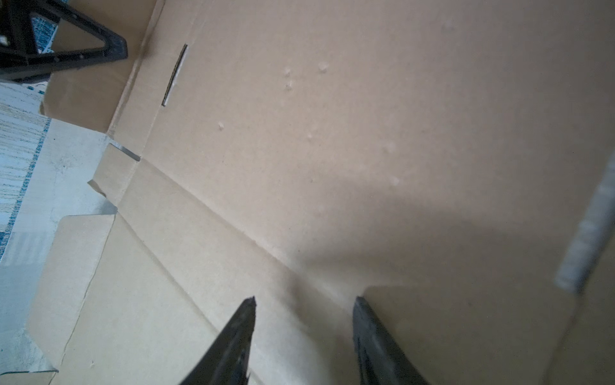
Estimate the distance between the camera and the spot at 486,132.
Approximately 8.4 cm.
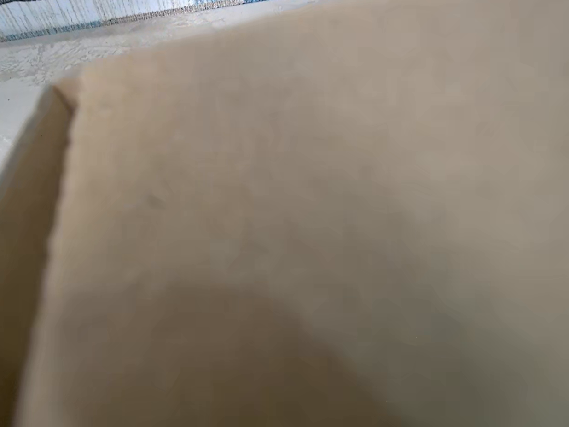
Estimate the distance between the camera and the spot at 125,38.
Approximately 32.5 cm.
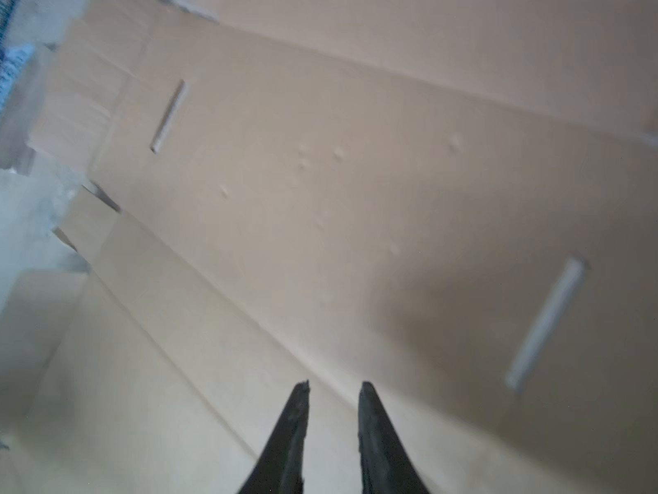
Estimate the distance between the camera and the spot at 221,282.
Approximately 18.1 cm.
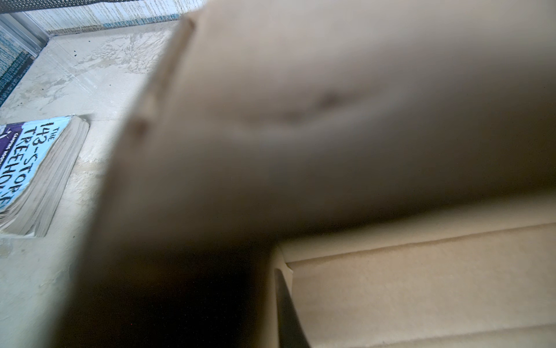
Estimate the distance between the camera and the spot at 495,251.
Approximately 13.6 cm.
